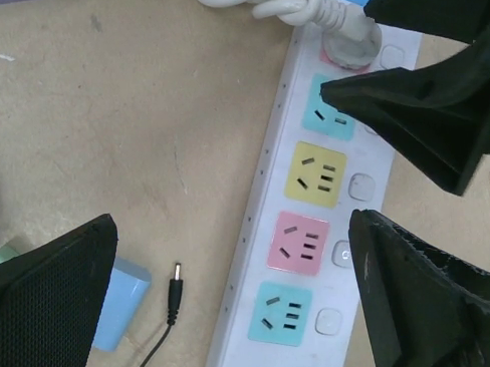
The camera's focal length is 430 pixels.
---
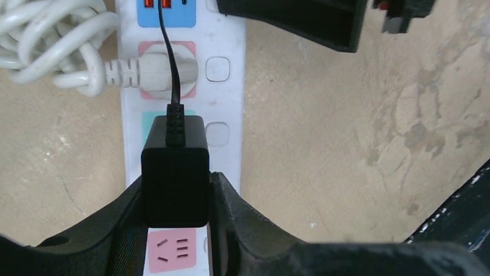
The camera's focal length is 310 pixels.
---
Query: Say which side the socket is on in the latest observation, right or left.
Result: Left.
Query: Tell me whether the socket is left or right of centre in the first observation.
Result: Right.
